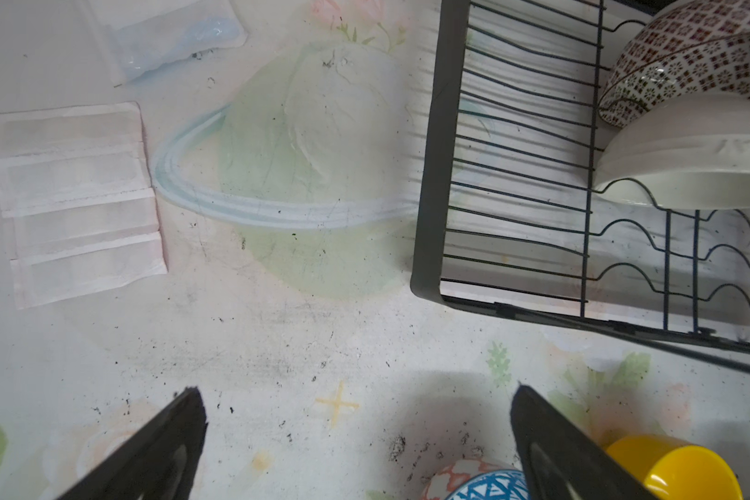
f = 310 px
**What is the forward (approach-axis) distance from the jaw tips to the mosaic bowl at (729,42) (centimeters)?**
16.3 centimeters

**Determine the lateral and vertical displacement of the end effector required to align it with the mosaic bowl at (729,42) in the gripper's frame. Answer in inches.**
Right: 9.4 inches, up: 3.8 inches

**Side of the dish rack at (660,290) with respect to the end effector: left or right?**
Right

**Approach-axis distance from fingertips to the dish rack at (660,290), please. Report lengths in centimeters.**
18.5 centimeters

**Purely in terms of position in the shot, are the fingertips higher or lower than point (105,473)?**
Higher

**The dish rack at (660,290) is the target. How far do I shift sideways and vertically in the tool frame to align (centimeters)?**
Right: 30.0 centimeters, down: 10.1 centimeters

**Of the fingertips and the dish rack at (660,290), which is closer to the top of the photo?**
The dish rack at (660,290)

